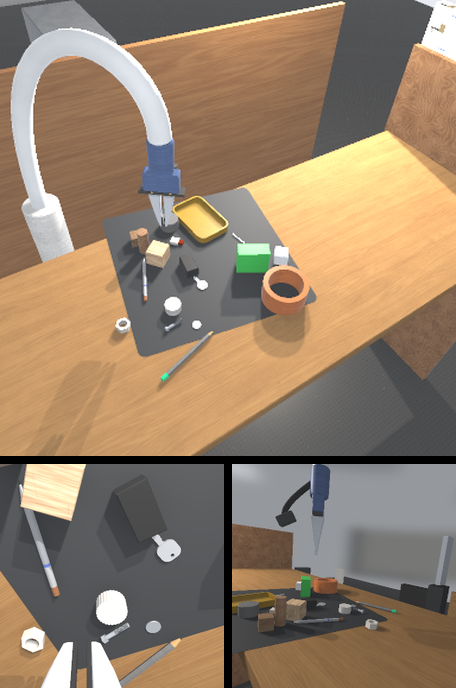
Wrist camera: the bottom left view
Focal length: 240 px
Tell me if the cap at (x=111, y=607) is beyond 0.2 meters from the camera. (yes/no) yes
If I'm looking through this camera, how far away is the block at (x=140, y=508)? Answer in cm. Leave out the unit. 20.0
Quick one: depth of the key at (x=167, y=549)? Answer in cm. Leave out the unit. 24.4
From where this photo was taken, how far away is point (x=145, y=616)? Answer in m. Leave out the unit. 0.289
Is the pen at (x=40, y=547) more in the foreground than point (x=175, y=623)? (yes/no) yes
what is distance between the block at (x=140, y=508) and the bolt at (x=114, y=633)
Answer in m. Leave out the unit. 0.156
